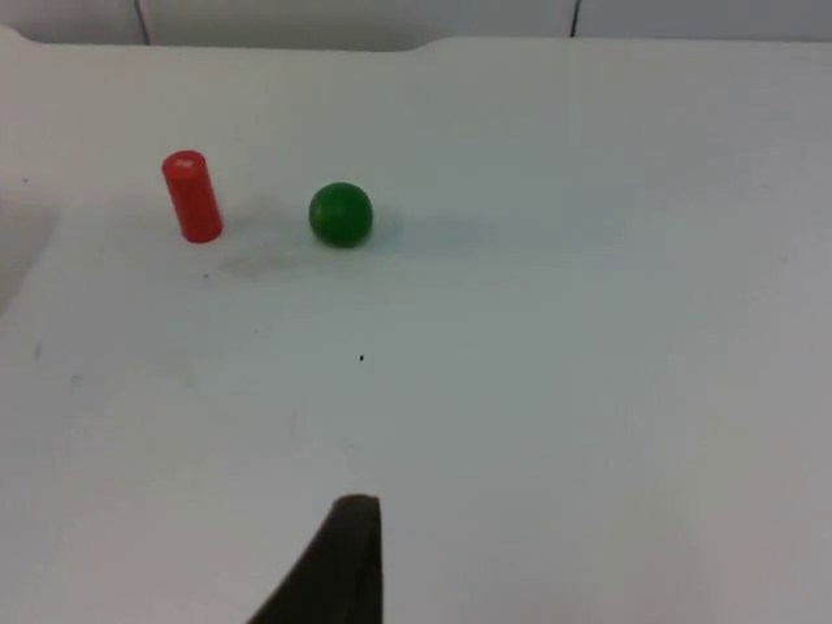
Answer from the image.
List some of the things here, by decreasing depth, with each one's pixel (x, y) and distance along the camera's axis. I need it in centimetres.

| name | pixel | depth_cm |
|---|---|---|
| green ball | [341, 215] | 52.9 |
| red cylinder | [186, 174] | 51.7 |

